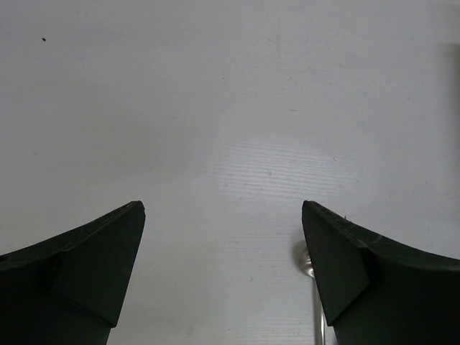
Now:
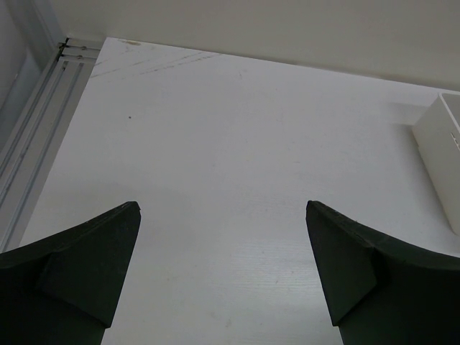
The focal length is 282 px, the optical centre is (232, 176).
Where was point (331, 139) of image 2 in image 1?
[347, 71]
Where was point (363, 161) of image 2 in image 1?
[386, 106]
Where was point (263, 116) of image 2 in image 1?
[250, 33]
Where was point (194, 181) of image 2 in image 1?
[145, 145]
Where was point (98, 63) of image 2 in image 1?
out of view
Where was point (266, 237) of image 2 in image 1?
[242, 223]
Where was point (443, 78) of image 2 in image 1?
out of view
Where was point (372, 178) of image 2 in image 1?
[394, 133]
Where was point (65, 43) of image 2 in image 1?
out of view
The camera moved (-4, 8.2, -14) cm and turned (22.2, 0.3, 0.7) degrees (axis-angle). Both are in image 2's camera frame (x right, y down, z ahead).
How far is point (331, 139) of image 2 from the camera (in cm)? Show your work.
Match in image 1: (347, 71)
Lens distortion: small
Corrected for the turn = (347, 71) rotated by (-22.2, -0.3, -0.7) degrees = (338, 184)
Parallax in y = 184 - 139 = 45 px
Pixels from centre = 184 - 176 = 8 px
Depth = (focal length × move down - pixels from centre × move ahead) / parallax = (282 × 8.2 - 8 × (-14)) / 45 = (2312.4 - (-112)) / 45 = 2424.4 / 45 = 53.9 cm
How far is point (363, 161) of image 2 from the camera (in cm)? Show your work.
Match in image 1: (386, 106)
Lens distortion: small
Corrected for the turn = (386, 106) rotated by (-22.2, -0.3, -0.7) degrees = (381, 215)
Parallax in y = 215 - 161 = 54 px
Pixels from centre = 215 - 176 = 39 px
Depth = (focal length × move down - pixels from centre × move ahead) / parallax = (282 × 8.2 - 39 × (-14)) / 54 = (2312.4 - (-546)) / 54 = 2858.4 / 54 = 52.9 cm
